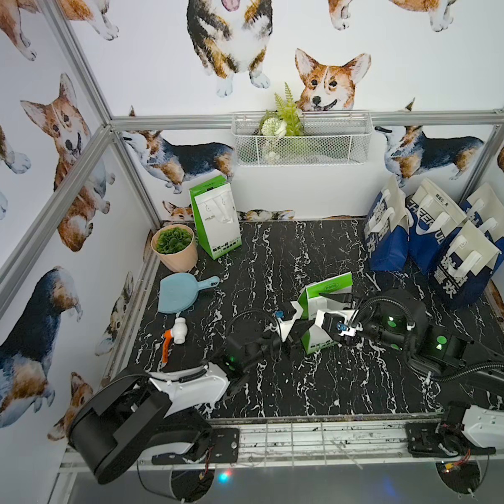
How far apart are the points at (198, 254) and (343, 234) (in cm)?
54.1
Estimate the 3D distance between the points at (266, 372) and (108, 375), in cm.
46.3
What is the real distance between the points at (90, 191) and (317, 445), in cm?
89.1
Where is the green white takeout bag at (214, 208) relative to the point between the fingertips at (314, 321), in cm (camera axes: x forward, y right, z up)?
18.3, -29.9, 30.5
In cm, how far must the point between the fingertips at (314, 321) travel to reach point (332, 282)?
11.9
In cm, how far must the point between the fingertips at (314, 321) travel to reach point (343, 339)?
17.3
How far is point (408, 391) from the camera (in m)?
0.84
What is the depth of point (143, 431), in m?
0.42
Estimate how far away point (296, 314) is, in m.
0.69
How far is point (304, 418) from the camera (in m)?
0.81
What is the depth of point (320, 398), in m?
0.82
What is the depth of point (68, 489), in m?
0.70
